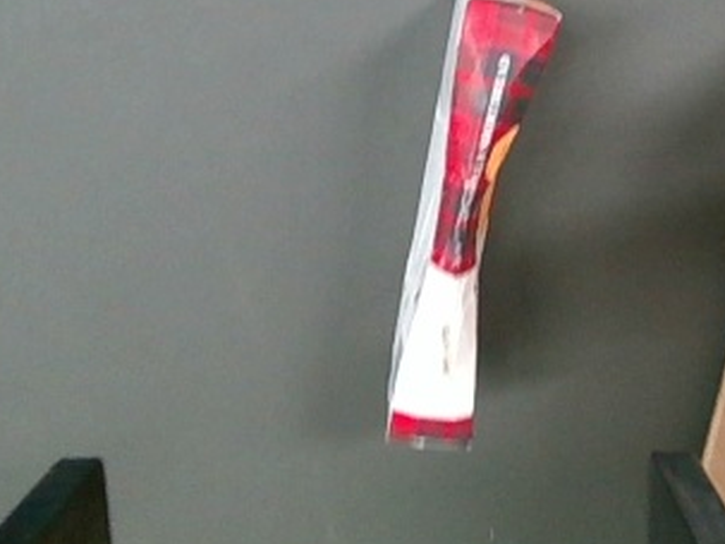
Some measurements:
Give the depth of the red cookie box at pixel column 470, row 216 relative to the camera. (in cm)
39.7cm.

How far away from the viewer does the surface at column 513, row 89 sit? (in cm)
38.0cm from the camera.

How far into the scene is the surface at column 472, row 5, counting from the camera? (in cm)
Roughly 37.5cm from the viewpoint.

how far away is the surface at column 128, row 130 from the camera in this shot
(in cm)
49.9cm, roughly.

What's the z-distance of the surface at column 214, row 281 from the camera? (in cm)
Around 52.9cm.

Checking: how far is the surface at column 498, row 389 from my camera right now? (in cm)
55.1cm.

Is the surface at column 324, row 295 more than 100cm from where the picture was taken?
no

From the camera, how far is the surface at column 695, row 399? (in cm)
Roughly 55.0cm.

